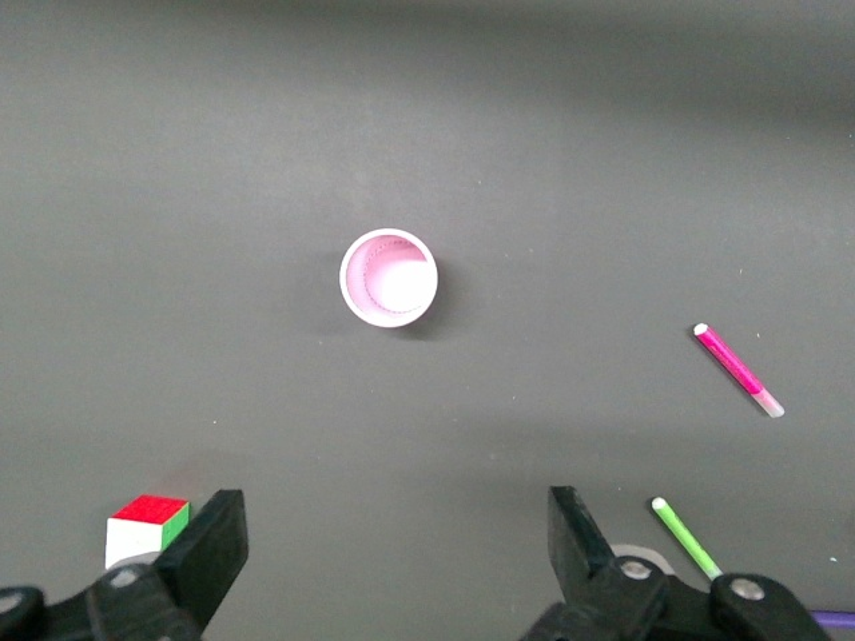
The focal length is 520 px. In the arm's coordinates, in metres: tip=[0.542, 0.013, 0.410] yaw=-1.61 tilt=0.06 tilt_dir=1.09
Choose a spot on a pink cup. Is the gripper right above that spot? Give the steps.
Pink cup: at (389, 279)
Going straight down, the gripper lands at: (444, 359)
Gap right in the picture ~ -0.059 m
Gap up in the picture ~ 0.089 m
Picture right, in the arm's axes = (cos(yaw), sin(yaw)) = (cos(-1.61), sin(-1.61)) = (-0.039, -0.999)
Picture up, in the arm's axes = (-sin(yaw), cos(yaw)) = (0.999, -0.039)
Move = gap right * picture right + gap up * picture up = -0.059 * (-0.039, -0.999) + 0.089 * (0.999, -0.039) = (0.091, 0.055) m
Goal = tip + move = (0.542, 0.013) + (0.091, 0.055) = (0.633, 0.068) m
Distance to move = sqrt(0.091**2 + 0.055**2) = 0.106 m
Lined up (within 0.02 m)? 0.106 >= 0.02, so no
